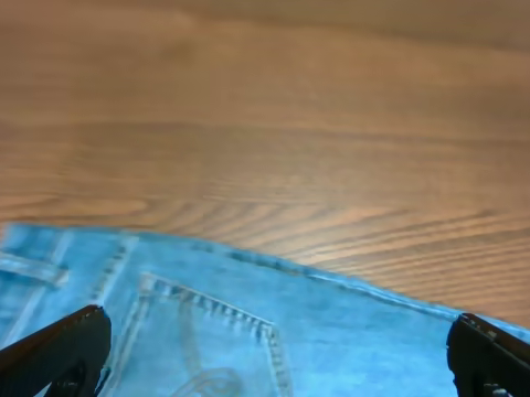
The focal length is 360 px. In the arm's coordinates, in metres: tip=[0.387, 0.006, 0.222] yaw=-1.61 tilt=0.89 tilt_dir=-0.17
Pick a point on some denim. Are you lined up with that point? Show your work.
Denim: pixel (240, 323)
Going straight down, the gripper lands at: (234, 347)
Gap right in the picture: about 0.003 m
Gap up in the picture: about 0.019 m
Picture right, in the arm's axes = (cos(yaw), sin(yaw)) = (cos(-1.61), sin(-1.61)) = (-0.039, -0.999)
Picture up, in the arm's axes = (-sin(yaw), cos(yaw)) = (0.999, -0.039)
Move = gap right * picture right + gap up * picture up = 0.003 * (-0.039, -0.999) + 0.019 * (0.999, -0.039) = (0.019, -0.004) m
Target = tip + move = (0.387, 0.006) + (0.019, -0.004) = (0.406, 0.002) m
Distance to move = sqrt(0.019^2 + (-0.004)^2) = 0.019 m
Lined up (within 0.02 m)? 0.019 < 0.02, so yes
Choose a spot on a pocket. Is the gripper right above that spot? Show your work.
Pocket: pixel (198, 349)
Going straight down, the gripper lands at: (234, 347)
Gap right in the picture: about -0.028 m
Gap up in the picture: about -0.001 m
Picture right, in the arm's axes = (cos(yaw), sin(yaw)) = (cos(-1.61), sin(-1.61)) = (-0.039, -0.999)
Picture up, in the arm's axes = (-sin(yaw), cos(yaw)) = (0.999, -0.039)
Move = gap right * picture right + gap up * picture up = -0.028 * (-0.039, -0.999) + (-0.001) * (0.999, -0.039) = (0.000, 0.028) m
Target = tip + move = (0.387, 0.006) + (0.000, 0.028) = (0.387, 0.034) m
Distance to move = sqrt(0.000^2 + 0.028^2) = 0.028 m
Lined up (within 0.02 m)? 0.028 >= 0.02, so no
